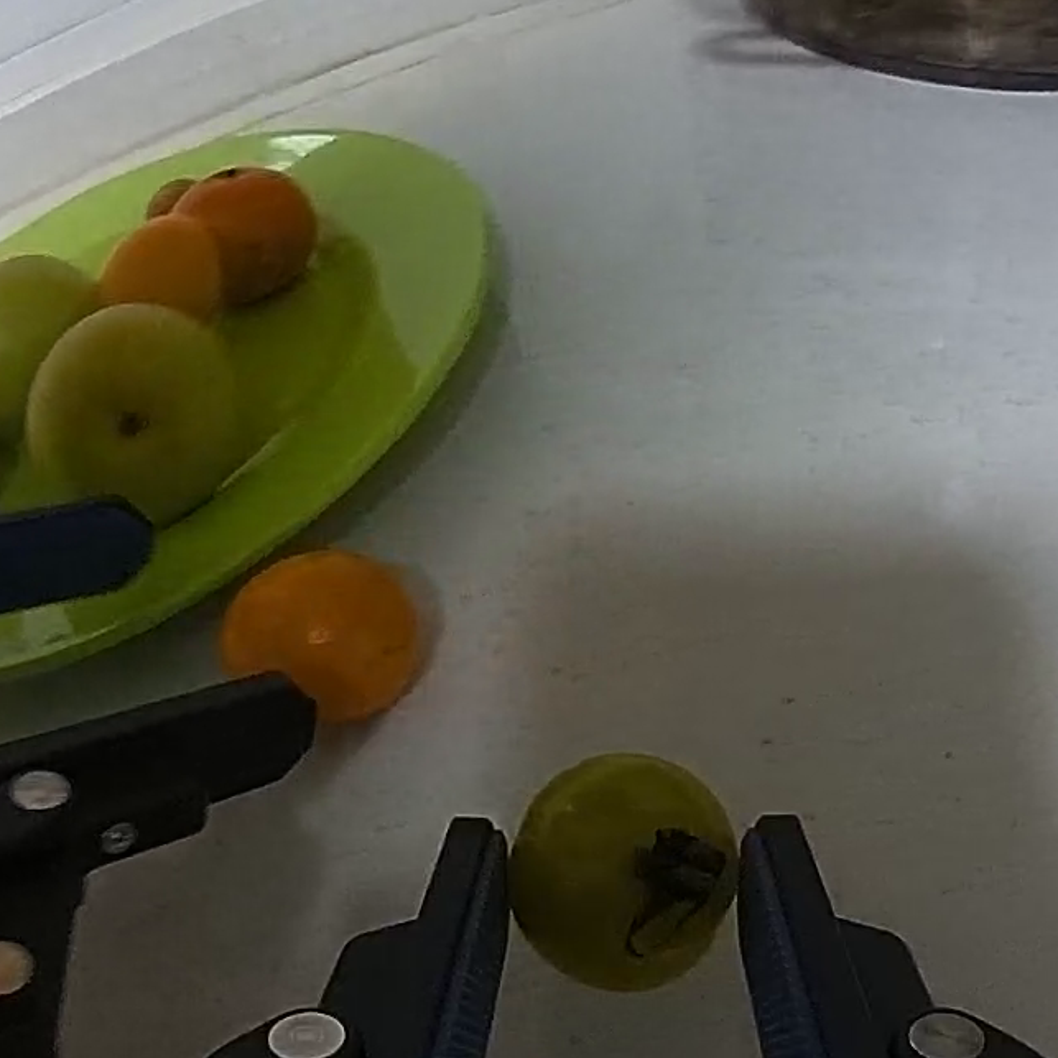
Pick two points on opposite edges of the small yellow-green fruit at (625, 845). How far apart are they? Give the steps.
True size ≈ 3.0 cm
Opposite edges: (614, 993), (633, 753)
Size in the image = √((633 − 614)² + (993 − 753)²) = 241 px
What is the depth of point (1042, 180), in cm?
27.4
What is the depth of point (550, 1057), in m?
0.141
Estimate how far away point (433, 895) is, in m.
0.102
